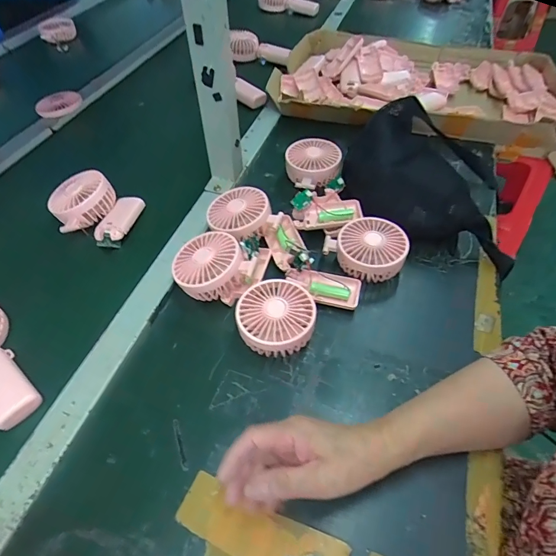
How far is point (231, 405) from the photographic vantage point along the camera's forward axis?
0.400 meters

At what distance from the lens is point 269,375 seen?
41.7 centimetres

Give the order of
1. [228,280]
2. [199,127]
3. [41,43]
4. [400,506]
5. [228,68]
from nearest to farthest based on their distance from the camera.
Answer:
[400,506] < [228,280] < [228,68] < [199,127] < [41,43]

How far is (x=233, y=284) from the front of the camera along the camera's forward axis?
47.2 centimetres

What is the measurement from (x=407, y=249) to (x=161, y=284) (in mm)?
318

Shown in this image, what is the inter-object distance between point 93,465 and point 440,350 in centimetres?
37.9

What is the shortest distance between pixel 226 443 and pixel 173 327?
0.154 metres

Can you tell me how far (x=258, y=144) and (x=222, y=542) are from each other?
1.999 ft

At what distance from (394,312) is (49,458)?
1.309 feet

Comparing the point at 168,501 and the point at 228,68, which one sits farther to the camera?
the point at 228,68

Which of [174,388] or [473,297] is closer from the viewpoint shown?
[174,388]

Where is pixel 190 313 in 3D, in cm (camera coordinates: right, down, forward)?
(-10.7, 4.4, 46.8)

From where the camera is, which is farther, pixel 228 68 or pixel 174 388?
pixel 228 68

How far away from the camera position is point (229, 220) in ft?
1.694

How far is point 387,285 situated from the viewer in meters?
0.496

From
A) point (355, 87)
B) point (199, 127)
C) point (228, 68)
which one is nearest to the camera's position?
point (228, 68)

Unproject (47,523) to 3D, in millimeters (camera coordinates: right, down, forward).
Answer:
(-203, 216, 335)

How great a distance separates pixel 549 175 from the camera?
1234 millimetres

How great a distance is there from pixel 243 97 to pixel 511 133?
0.517 metres

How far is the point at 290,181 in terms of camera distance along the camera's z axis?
637 millimetres

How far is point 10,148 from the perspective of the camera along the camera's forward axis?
0.737 m

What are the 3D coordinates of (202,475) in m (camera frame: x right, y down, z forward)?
(-0.071, 0.185, 0.356)

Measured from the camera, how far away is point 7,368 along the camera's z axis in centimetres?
40.6
